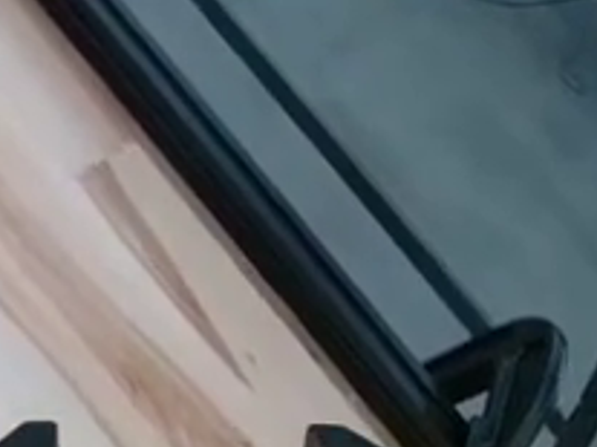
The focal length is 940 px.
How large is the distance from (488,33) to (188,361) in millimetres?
2663

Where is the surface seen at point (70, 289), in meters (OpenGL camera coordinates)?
(-0.082, -0.024, -0.330)

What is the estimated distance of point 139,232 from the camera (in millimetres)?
366

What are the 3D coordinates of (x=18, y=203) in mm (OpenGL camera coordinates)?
(-102, 8, -333)

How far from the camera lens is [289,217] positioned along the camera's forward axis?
0.399 metres

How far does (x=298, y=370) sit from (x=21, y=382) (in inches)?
5.04

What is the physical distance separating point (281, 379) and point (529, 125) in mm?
2478

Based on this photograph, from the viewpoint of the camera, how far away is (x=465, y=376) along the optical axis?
1.486 feet

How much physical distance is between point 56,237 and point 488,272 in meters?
1.993

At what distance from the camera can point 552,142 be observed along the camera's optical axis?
9.170ft

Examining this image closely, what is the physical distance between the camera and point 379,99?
234.2cm

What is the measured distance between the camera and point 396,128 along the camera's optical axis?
2330 millimetres

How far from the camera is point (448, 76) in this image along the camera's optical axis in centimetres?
260.9

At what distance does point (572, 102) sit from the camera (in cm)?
300.1

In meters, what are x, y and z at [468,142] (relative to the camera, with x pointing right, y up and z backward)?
(0.404, 0.195, -2.503)

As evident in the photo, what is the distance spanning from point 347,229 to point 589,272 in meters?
0.837

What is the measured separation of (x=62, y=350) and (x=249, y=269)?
10.6 cm

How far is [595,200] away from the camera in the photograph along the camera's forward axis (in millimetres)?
2788
